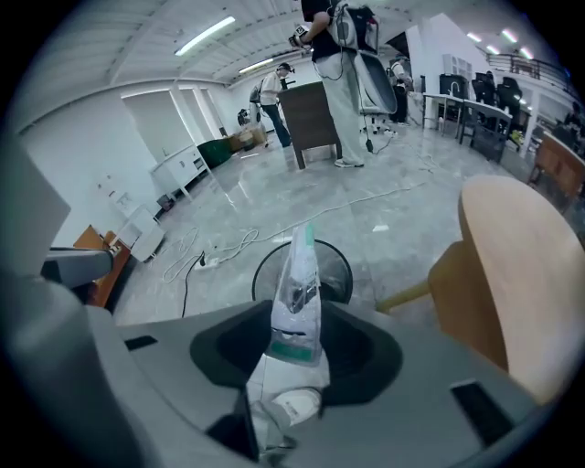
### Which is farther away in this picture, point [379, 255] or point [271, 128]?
point [271, 128]

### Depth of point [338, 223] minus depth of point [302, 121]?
-24.5 centimetres

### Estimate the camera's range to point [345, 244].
63.7 centimetres

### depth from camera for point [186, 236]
109.9 centimetres

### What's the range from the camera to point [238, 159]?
262.3 centimetres

